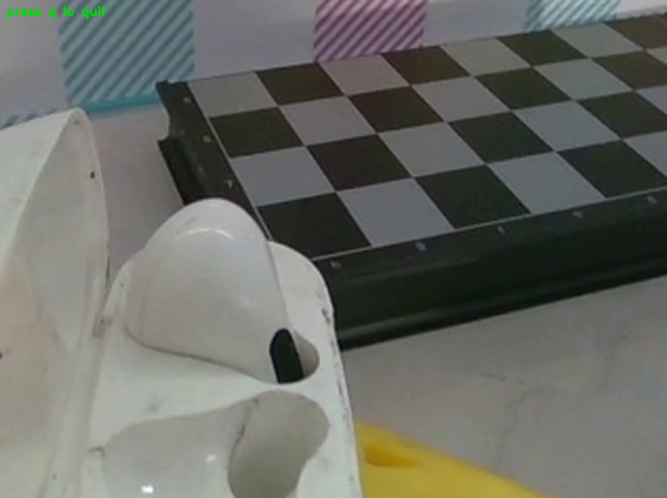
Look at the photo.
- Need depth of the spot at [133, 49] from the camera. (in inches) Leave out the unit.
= 20.4
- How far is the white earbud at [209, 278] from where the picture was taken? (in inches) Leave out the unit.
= 2.7
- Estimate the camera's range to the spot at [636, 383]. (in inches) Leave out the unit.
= 14.9
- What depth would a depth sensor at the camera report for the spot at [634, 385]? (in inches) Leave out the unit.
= 14.8
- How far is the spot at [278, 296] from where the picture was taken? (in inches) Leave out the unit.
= 2.9
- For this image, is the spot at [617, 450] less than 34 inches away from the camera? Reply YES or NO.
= YES
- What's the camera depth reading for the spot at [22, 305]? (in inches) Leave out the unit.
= 2.5
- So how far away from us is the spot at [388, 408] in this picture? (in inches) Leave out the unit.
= 13.9
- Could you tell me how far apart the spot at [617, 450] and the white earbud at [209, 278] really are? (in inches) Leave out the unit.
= 12.4
